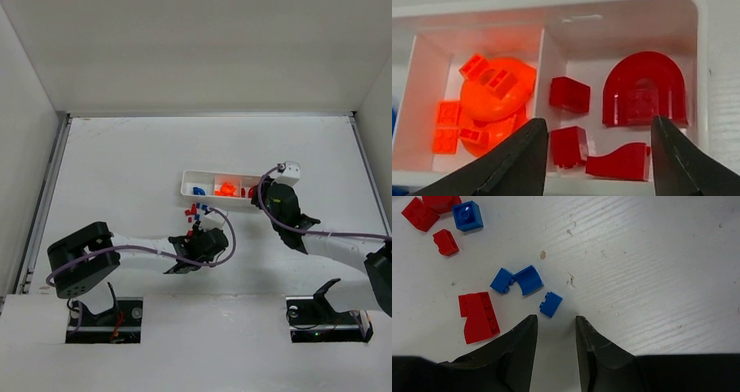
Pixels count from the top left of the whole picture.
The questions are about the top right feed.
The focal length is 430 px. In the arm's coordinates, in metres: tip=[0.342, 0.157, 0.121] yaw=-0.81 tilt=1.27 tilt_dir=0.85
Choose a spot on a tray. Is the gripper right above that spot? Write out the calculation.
Tray: pixel (590, 7)
Going straight down, the gripper lands at: (645, 162)
Error right in the picture ~ -0.017 m
Error up in the picture ~ 0.072 m
Picture right, in the arm's axes = (cos(yaw), sin(yaw)) = (cos(-0.81), sin(-0.81)) = (0.689, -0.724)
Picture up, in the arm's axes = (-sin(yaw), cos(yaw)) = (0.724, 0.689)
Move = error right * picture right + error up * picture up = -0.017 * (0.689, -0.724) + 0.072 * (0.724, 0.689) = (0.040, 0.062) m
Goal = tip + move = (0.342, 0.157) + (0.040, 0.062) = (0.382, 0.219) m
Distance to move = sqrt(0.040**2 + 0.062**2) = 0.074 m
Lined up (within 0.02 m)? 0.074 >= 0.02, so no
